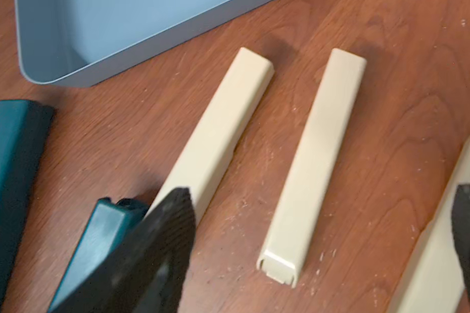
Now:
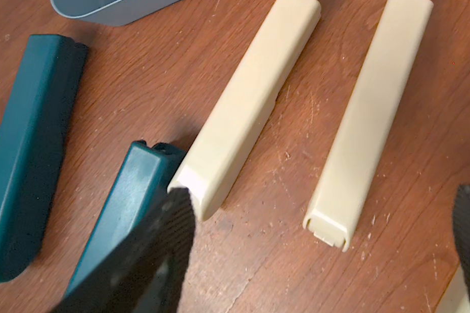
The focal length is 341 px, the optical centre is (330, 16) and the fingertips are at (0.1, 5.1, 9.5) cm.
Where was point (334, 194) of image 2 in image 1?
[284, 235]
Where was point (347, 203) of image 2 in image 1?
[296, 242]
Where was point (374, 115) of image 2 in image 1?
[319, 160]
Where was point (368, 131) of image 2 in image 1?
[314, 174]
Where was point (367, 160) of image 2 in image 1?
[313, 201]
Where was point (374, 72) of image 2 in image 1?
[320, 121]
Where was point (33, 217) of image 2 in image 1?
out of view
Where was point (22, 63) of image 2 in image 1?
out of view
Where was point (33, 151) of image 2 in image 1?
out of view
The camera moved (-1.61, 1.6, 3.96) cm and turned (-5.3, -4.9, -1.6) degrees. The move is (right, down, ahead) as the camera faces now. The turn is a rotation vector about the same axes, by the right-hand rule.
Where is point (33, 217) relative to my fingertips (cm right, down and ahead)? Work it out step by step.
In image 1: out of view, so can't triangulate
Depth ≈ 22.1 cm
Right of the camera ≈ -19.3 cm
Down from the camera ≈ 12.2 cm
Offset = (right, down, depth) − fingertips = (-19.3, 12.2, 22.1) − (0.1, 5.1, 9.5) = (-19.4, 7.1, 12.6) cm
Would the fingertips close on that exact spot? no
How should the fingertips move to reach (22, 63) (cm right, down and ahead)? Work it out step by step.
In image 1: out of view, so can't triangulate
Depth ≈ 23.7 cm
Right of the camera ≈ -21.5 cm
Down from the camera ≈ 3.0 cm
Offset = (right, down, depth) − fingertips = (-21.5, 3.0, 23.7) − (0.1, 5.1, 9.5) = (-21.6, -2.1, 14.2) cm
Would the fingertips close on that exact spot? no
